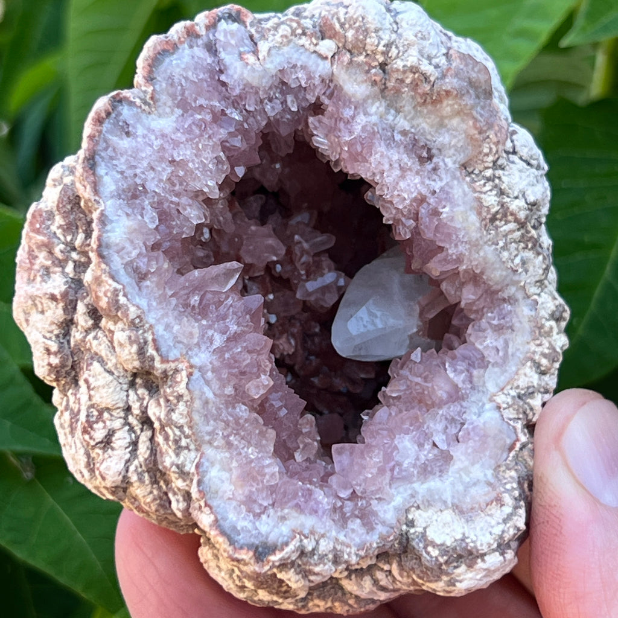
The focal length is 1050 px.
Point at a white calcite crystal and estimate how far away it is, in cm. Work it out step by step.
Position in the image: (381, 311)
Edge pixels: (359, 359), (405, 255)
Size in pixels = sqrt((405 - 359)^2 + (359 - 255)^2) = 114 px
Actual size: about 1.7 cm
Distance from the camera = focal length * actual size / size in pixels = 1050 * 1.7 / 114 = 15.7 cm
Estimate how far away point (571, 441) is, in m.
0.141
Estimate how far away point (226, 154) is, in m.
0.142
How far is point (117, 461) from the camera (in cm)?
13.6
